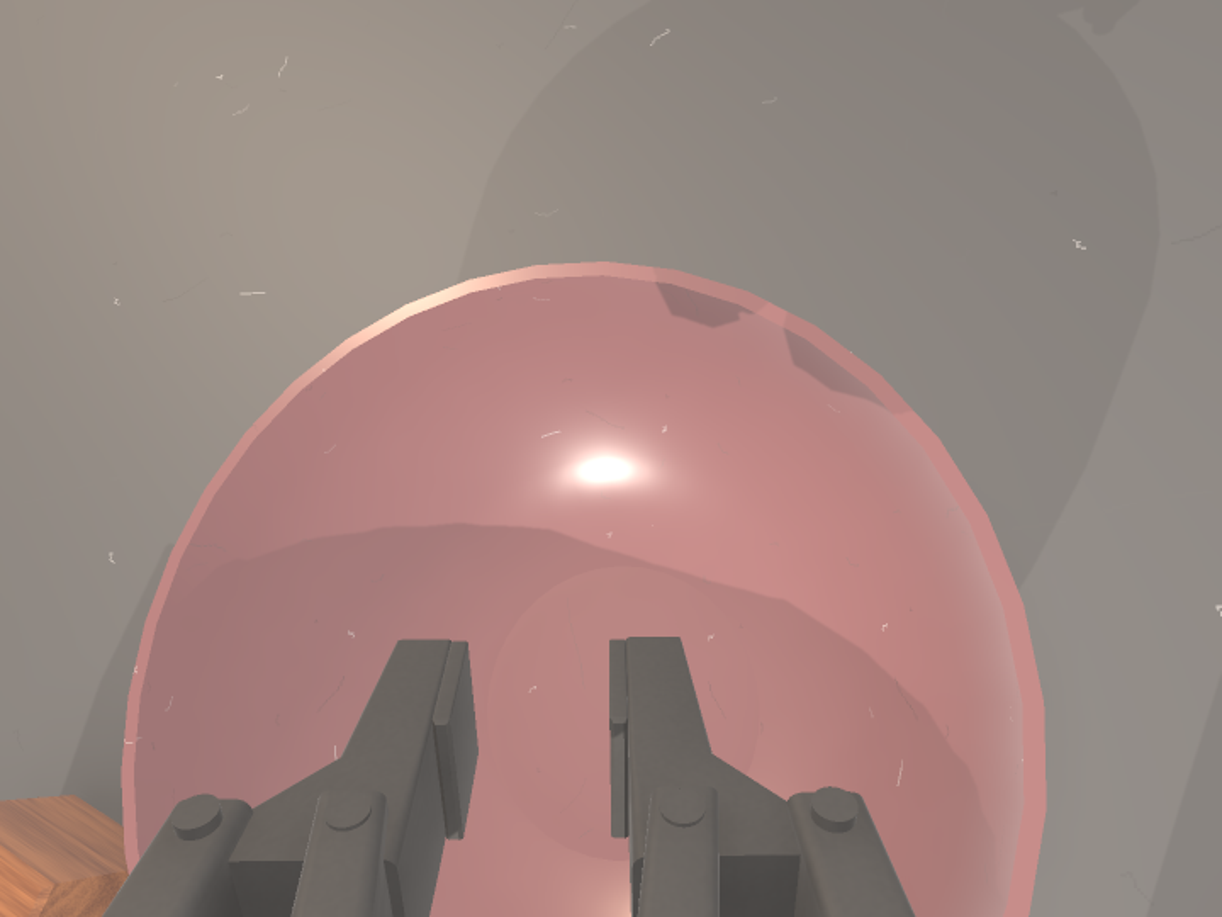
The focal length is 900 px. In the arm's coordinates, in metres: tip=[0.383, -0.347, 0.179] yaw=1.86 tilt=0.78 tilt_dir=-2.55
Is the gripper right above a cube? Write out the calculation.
Cube: at (58, 858)
Spot straight below the gripper: (687, 709)
Error right in the picture ≈ -0.150 m
Error up in the picture ≈ -0.034 m
Picture right, in the arm's axes = (cos(yaw), sin(yaw)) = (cos(1.86), sin(1.86)) = (-0.285, 0.958)
Picture up, in the arm's axes = (-sin(yaw), cos(yaw)) = (-0.958, -0.285)
Move = error right × picture right + error up × picture up = -0.150 × (-0.285, 0.958) + (-0.034) × (-0.958, -0.285) = (0.075, -0.134) m
Target = tip + move = (0.383, -0.347) + (0.075, -0.134) = (0.458, -0.481) m
Length of the move = √(0.075² + (-0.134)²) = 0.154 m
Lined up (within 0.02 m)? 0.154 ≥ 0.02, so no
